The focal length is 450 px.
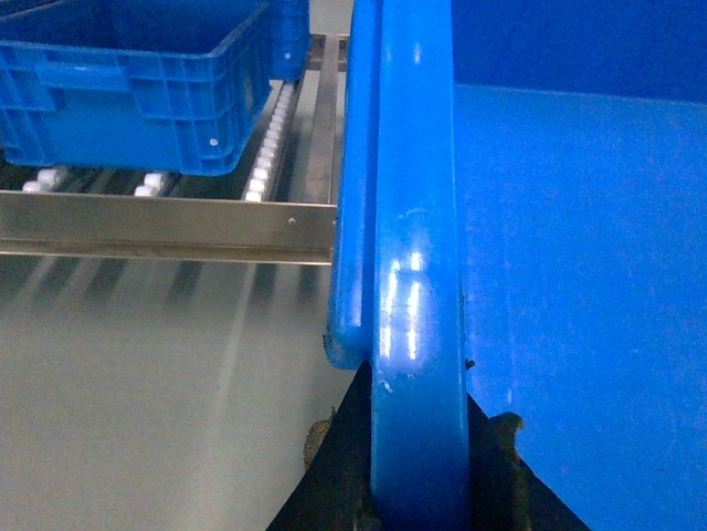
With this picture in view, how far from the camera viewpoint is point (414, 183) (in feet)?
0.272

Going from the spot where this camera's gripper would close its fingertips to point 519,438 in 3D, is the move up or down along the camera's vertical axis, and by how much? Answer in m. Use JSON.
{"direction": "down", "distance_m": 0.056}

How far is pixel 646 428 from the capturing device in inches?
8.80

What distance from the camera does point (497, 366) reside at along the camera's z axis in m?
0.227

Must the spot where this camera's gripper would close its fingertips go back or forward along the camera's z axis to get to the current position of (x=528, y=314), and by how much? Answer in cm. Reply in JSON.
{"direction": "forward", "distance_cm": 14.0}

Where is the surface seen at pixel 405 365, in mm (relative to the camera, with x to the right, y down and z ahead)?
(7, 15, 72)

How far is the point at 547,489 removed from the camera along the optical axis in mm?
65

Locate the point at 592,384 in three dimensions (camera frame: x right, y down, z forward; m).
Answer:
(0.116, 0.055, 0.226)

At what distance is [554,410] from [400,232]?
180 millimetres

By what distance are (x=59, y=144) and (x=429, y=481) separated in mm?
721

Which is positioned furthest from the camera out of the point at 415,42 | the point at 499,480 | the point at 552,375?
the point at 552,375

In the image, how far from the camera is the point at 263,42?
81.5cm

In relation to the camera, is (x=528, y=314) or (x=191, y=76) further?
(x=191, y=76)

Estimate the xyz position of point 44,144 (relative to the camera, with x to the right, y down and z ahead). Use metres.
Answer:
(-0.438, -0.180, 0.609)

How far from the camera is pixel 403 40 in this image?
95 mm

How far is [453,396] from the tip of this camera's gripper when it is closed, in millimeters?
30

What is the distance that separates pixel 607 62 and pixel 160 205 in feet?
1.607

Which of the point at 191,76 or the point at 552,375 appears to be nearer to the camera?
the point at 552,375

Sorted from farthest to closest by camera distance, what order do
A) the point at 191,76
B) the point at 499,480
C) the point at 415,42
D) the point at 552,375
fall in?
the point at 191,76, the point at 552,375, the point at 415,42, the point at 499,480

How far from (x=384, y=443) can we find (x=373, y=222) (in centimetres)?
3.9

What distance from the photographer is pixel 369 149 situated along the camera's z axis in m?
0.089

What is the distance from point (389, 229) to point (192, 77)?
0.572 metres

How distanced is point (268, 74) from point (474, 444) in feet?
3.142

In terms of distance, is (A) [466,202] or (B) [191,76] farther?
(B) [191,76]

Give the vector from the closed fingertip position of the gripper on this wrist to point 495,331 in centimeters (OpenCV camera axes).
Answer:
(6.0, 0.7, 13.4)

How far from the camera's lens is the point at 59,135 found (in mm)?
597

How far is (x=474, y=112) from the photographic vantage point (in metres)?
0.290
